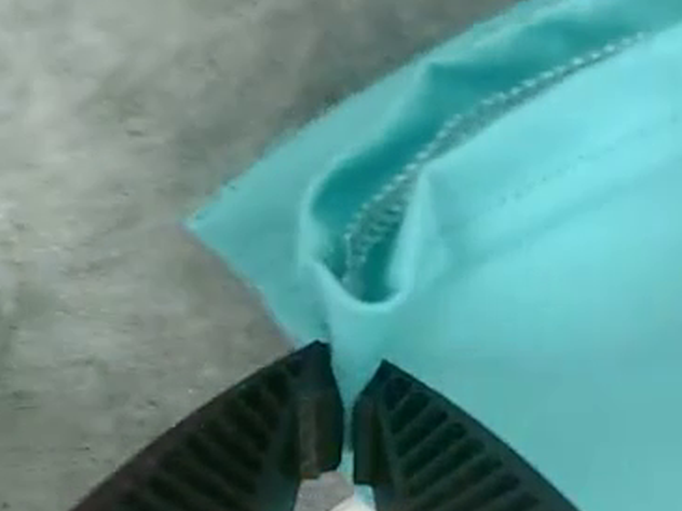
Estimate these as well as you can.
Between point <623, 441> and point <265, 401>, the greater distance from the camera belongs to point <623, 441>.
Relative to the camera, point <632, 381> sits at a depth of 160 millimeters.
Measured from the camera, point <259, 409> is 118 millimeters away.
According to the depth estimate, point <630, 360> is 158 millimeters from the camera.
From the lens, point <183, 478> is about 102 millimeters away.
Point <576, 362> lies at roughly 158 millimeters from the camera.
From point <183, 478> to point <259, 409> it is 18 millimeters.
